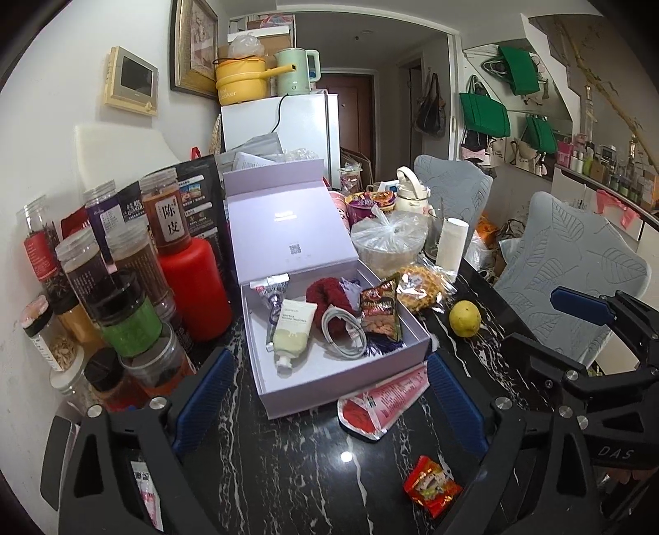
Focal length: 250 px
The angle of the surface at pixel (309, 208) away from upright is 60°.
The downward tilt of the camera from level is 32°.
